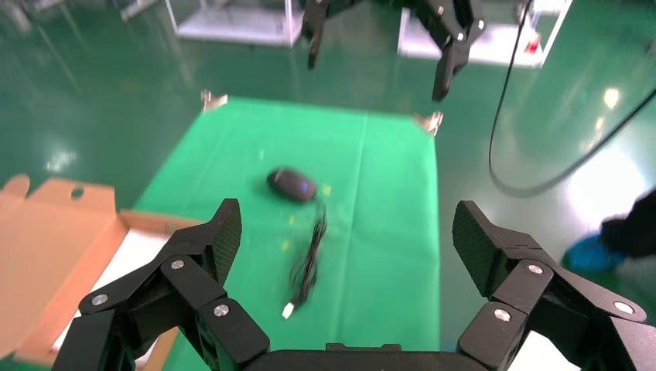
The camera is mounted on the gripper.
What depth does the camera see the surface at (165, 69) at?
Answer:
roughly 220.5 centimeters
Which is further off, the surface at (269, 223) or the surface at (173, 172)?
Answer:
the surface at (173, 172)
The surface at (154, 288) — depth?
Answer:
roughly 10.4 centimeters
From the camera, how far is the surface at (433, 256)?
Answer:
roughly 61.2 centimeters
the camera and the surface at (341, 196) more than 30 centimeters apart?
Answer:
yes
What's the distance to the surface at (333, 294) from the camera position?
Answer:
roughly 56.0 centimeters
